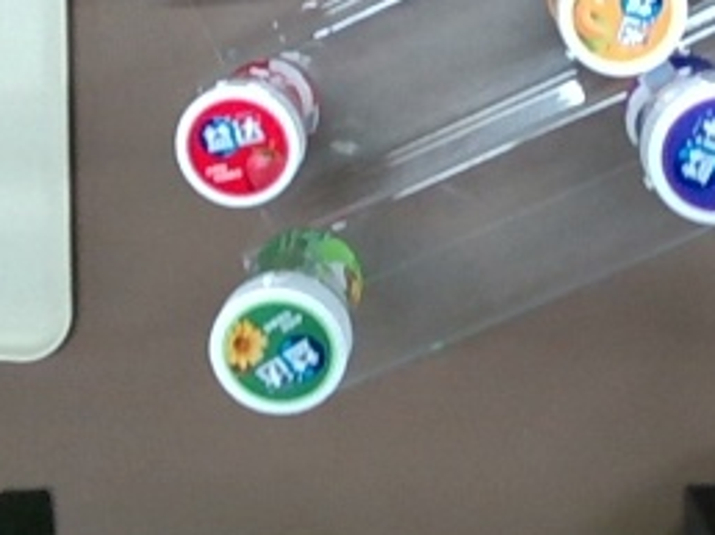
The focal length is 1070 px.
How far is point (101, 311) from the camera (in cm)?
66.8
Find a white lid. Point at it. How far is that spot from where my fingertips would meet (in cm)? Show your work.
Where the fingertips would meet: at (380, 496), depth ≈ 15.5 cm
White lid: at (284, 364), depth ≈ 42.2 cm
Forward = object depth - fingertip depth = 42.2 - 15.5 = 26.7 cm
Right of the fingertips ≈ -5.5 cm
Down from the fingertips ≈ 4.0 cm
Distance = √(forward² + right² + down²) = √(26.7² + (-5.5)² + 4.0²) = 27.6 cm
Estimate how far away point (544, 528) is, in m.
0.692
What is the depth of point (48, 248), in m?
0.657
